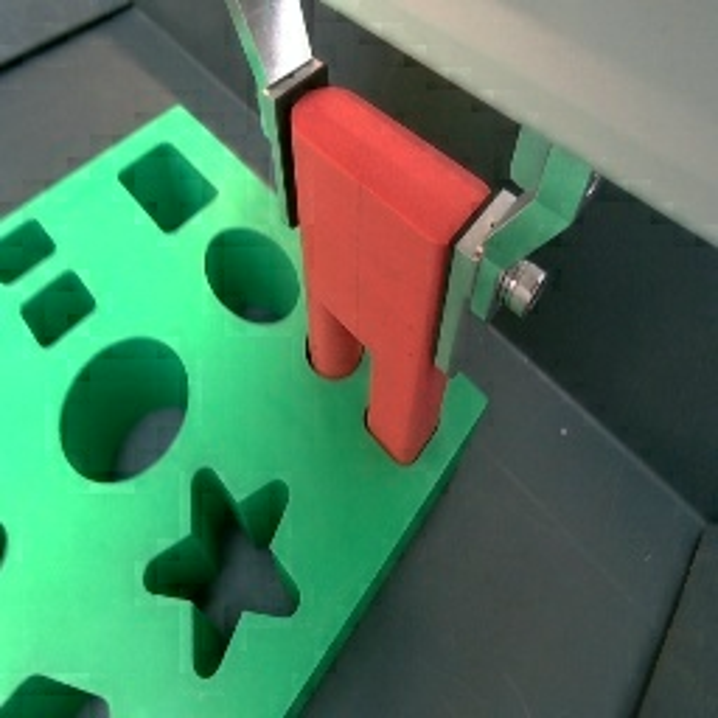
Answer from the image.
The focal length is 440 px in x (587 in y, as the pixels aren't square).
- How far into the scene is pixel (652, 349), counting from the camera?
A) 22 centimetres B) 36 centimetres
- A
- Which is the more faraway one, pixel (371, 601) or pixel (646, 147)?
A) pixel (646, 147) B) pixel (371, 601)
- B
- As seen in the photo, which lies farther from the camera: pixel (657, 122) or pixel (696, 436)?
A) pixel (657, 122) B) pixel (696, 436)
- B
